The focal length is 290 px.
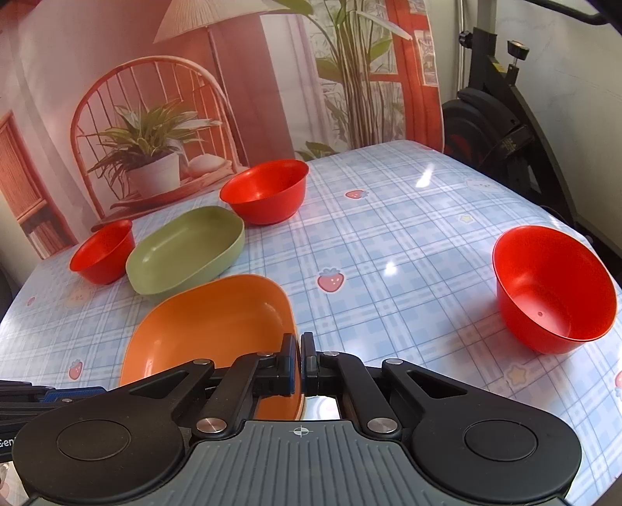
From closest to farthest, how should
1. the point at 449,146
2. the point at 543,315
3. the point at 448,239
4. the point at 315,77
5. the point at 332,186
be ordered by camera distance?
the point at 543,315
the point at 448,239
the point at 332,186
the point at 315,77
the point at 449,146

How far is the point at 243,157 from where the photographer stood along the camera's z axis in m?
0.65

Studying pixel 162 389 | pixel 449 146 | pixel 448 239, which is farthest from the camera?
pixel 449 146

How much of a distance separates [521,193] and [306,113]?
1.819 ft

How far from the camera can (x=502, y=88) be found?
453mm

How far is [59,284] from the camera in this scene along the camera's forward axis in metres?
0.41

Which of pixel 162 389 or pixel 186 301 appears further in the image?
pixel 186 301

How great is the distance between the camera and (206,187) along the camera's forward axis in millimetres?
665

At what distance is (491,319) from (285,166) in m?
0.32

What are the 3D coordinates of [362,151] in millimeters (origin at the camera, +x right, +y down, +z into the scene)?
(122, -223, 502)

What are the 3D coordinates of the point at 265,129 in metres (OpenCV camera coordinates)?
(-0.073, -0.324, 0.607)

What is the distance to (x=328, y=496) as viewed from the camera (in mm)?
37

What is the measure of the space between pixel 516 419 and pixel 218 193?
519 mm

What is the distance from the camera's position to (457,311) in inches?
8.20

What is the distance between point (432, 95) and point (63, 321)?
0.88 meters

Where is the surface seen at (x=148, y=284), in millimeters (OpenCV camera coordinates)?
(-178, 15, 316)

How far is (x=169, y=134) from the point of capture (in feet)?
1.84

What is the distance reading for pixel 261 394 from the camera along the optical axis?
0.09 metres

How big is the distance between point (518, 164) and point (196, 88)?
2.472ft

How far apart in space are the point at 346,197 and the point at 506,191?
0.791ft

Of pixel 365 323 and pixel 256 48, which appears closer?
pixel 365 323

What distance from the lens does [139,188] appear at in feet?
2.06
